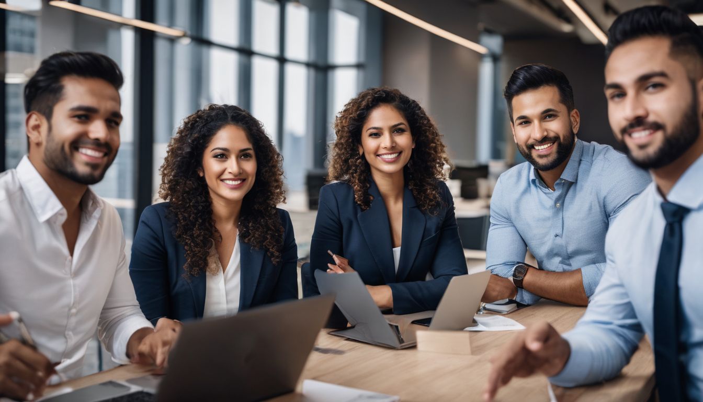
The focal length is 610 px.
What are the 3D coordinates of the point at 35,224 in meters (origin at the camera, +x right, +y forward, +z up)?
(-0.76, 1.47, -0.06)

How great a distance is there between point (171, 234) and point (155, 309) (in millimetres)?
248

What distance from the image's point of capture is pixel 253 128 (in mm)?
2281

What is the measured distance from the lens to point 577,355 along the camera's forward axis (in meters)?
1.30

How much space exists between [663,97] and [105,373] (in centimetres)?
132

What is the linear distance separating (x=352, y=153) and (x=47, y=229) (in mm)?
1309

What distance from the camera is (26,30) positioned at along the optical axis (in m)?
4.93

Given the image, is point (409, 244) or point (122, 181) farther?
point (122, 181)

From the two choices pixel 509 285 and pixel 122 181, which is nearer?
pixel 509 285

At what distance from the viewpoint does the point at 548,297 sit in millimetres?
2186

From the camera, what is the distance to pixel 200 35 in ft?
24.4

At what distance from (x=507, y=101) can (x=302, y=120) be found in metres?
7.34

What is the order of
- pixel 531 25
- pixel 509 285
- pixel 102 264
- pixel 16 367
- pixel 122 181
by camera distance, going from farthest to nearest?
pixel 531 25 > pixel 122 181 > pixel 509 285 > pixel 102 264 > pixel 16 367

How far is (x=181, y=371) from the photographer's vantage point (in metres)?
1.00

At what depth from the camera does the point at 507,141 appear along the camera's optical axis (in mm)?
11102

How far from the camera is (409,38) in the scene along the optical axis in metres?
10.0

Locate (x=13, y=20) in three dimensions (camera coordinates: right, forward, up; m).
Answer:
(-2.67, 4.85, 1.43)

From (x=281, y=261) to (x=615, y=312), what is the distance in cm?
115

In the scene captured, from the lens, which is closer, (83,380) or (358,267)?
(83,380)

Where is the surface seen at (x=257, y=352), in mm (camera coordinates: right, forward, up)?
(-170, 1104, -271)

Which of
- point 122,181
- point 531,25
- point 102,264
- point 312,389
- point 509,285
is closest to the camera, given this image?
point 312,389

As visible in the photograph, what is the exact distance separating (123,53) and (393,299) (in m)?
5.15

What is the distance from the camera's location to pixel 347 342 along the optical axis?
1.67m
